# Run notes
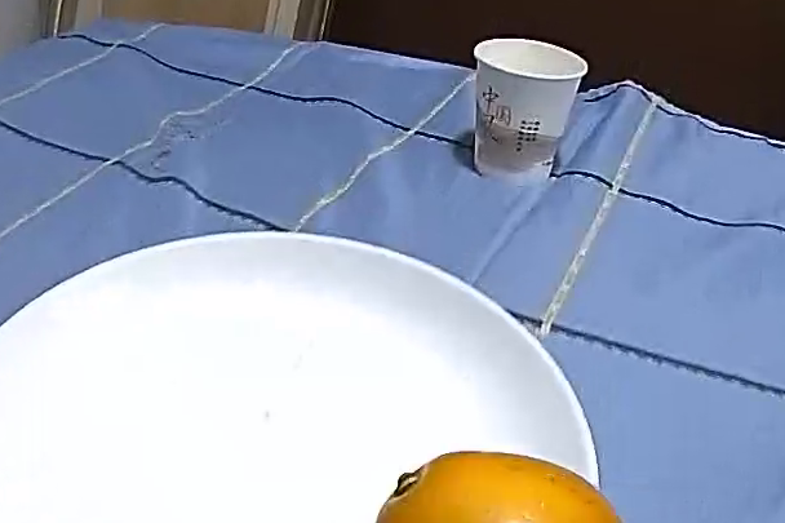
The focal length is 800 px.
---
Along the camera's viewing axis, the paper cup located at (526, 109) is 0.481 m out.
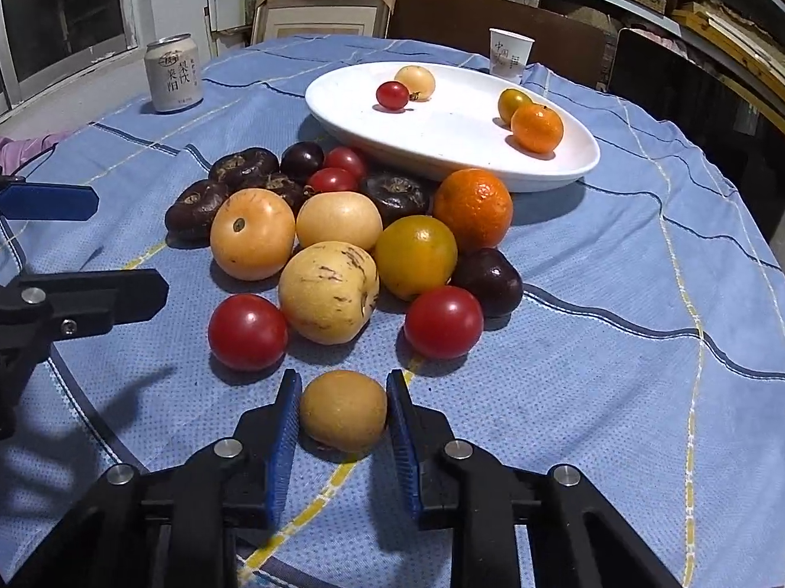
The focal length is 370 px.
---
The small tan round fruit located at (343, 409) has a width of 0.029 m.
